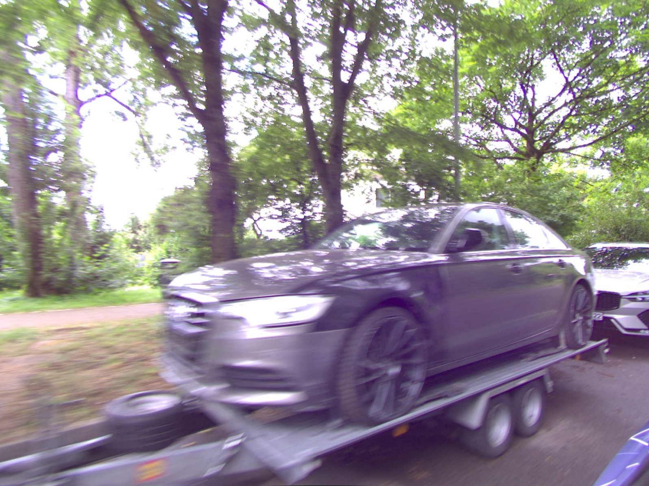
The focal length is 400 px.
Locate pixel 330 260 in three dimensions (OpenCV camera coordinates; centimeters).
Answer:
(4, 10, 240)

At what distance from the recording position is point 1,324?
6786 millimetres

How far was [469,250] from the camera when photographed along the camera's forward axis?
9.85 feet

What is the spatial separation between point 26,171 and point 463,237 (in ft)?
37.0

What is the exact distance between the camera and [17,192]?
1010 centimetres

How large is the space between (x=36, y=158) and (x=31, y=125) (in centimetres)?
81

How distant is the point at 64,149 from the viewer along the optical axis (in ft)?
35.4

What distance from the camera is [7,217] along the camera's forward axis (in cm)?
1040

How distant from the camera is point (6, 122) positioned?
9.93 metres

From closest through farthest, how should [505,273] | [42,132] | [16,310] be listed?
[505,273] → [16,310] → [42,132]

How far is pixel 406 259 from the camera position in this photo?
2600mm

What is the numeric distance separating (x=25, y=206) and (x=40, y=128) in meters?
1.99

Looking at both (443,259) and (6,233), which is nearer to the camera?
(443,259)

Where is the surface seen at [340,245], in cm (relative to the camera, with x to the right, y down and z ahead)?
(14, 2, 340)

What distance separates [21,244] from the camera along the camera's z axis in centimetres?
943

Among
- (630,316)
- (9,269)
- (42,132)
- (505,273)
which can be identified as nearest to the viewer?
(505,273)

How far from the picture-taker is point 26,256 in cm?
998

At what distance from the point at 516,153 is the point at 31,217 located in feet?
50.6

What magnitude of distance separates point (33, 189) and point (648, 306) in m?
12.9

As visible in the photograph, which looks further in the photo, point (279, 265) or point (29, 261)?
point (29, 261)

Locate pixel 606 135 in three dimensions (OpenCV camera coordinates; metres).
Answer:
(8.90, -3.26, 12.76)

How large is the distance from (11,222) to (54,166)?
5.74 ft

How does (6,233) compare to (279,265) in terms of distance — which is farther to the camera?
(6,233)
